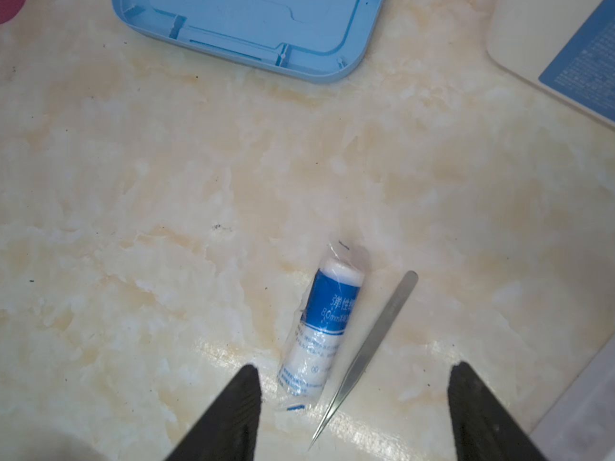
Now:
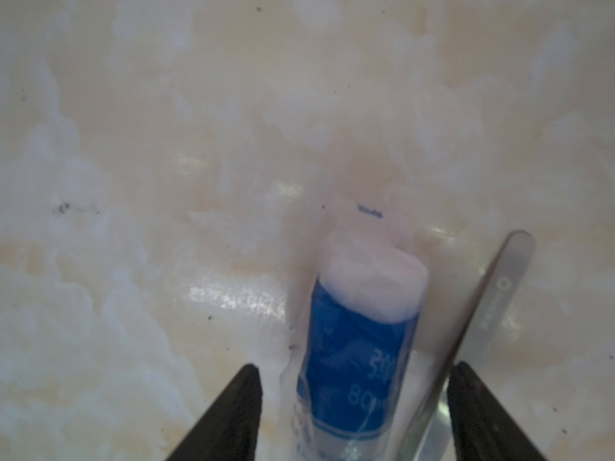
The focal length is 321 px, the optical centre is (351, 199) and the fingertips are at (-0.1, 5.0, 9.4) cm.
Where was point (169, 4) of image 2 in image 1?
[283, 155]
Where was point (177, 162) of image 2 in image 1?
[270, 215]
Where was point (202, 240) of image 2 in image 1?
[271, 251]
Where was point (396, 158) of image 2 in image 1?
[361, 229]
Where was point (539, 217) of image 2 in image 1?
[421, 266]
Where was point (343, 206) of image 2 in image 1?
[334, 242]
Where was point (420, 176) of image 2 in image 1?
[370, 239]
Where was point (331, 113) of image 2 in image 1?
[337, 206]
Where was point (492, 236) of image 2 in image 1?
[399, 271]
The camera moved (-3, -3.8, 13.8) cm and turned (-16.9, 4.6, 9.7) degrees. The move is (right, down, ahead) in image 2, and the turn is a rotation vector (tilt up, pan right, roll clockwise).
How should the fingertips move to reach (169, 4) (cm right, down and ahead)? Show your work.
Match in image 1: (283, 155)
Lens distortion: small
With the camera's turn undone = (283, 155) rotated by (16.9, -4.6, -9.7) degrees = (233, 66)
Parallax in x = 233 − 169 = 64 px
Pixels from centre = 233 − 351 = -118 px
Depth = (focal length × move right − pixels from centre × move ahead) / parallax = (321 × (-3) − (-118) × 13.8) / 64 = (-963 − (-1628.4)) / 64 = 665.4 / 64 = 10.4 cm
Right of the camera ≈ -5.9 cm
Down from the camera ≈ -6.0 cm
Offset = (right, down, depth) − fingertips = (-5.9, -6.0, 10.4) − (-0.1, 5.0, 9.4) = (-5.8, -11.0, 1.0) cm
Is that point where the fingertips would close? no
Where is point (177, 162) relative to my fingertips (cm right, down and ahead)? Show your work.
Match in image 1: (270, 215)
Lens distortion: small
With the camera's turn undone = (270, 215) rotated by (16.9, -4.6, -9.7) degrees = (235, 135)
Parallax in x = 235 − 177 = 58 px
Pixels from centre = 235 − 351 = -116 px
Depth = (focal length × move right − pixels from centre × move ahead) / parallax = (321 × (-3) − (-116) × 13.8) / 58 = (-963 − (-1600.8)) / 58 = 637.8 / 58 = 11.0 cm
Right of the camera = (x − centre x) × depth / focal length = (177 − 351) × 11.0 / 321 = -6.0 cm
Down from the camera = (y − centre y) × depth / focal length = (162 − 199) × 11.0 / 321 = -1.3 cm
Offset = (right, down, depth) − fingertips = (-6.0, -1.3, 11.0) − (-0.1, 5.0, 9.4) = (-5.9, -6.3, 1.6) cm
Is that point where the fingertips would close? no
